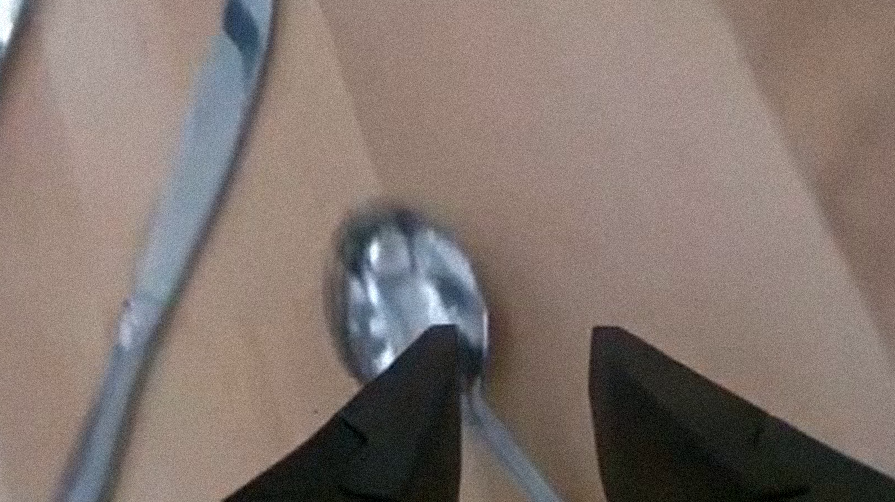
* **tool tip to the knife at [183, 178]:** 13 cm
